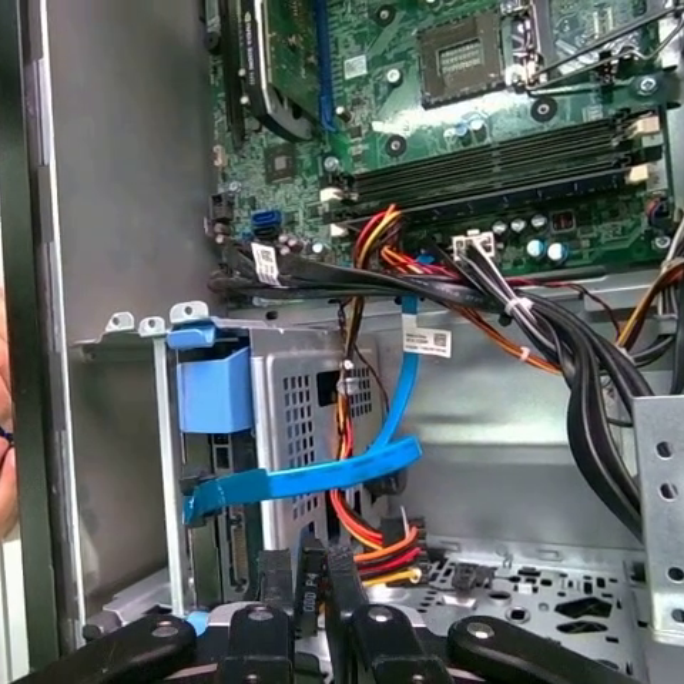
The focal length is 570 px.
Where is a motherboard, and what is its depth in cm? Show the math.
Pixel: (503, 120)
Opposite edges: (214, 137), (664, 137)
Span in pixels = 664 - 214 = 450 px
Physical span ≈ 24.7 cm
Distance = focal length × physical span / span in pixels = 570 × 24.7 / 450 = 31.3 cm
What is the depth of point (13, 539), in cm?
49.7
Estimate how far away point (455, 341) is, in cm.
31.4
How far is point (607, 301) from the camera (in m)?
0.267
